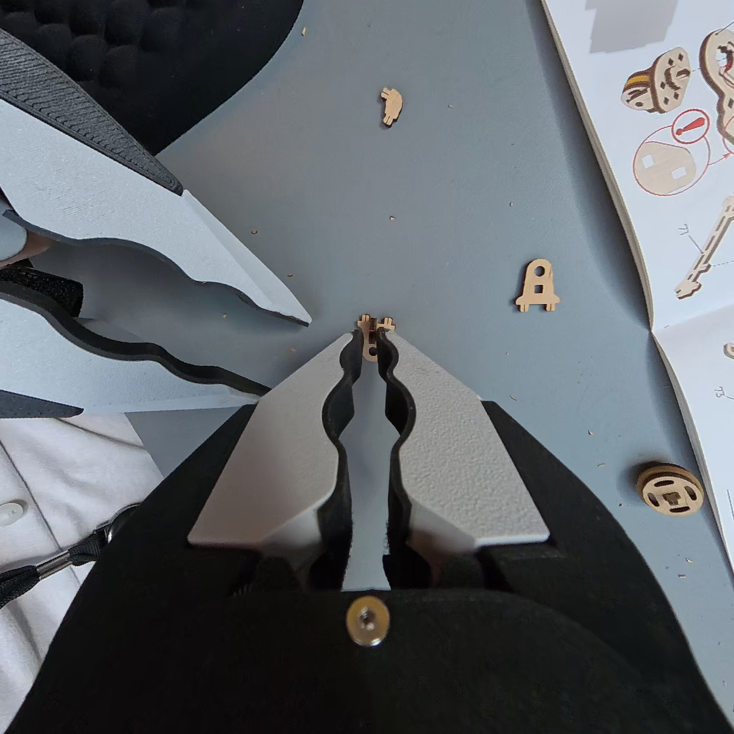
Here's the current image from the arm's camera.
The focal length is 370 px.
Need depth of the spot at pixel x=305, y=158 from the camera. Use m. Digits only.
0.153

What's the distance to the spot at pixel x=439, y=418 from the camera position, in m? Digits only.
0.091

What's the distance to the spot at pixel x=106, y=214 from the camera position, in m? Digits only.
0.103

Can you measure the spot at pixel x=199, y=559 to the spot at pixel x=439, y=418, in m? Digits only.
0.058

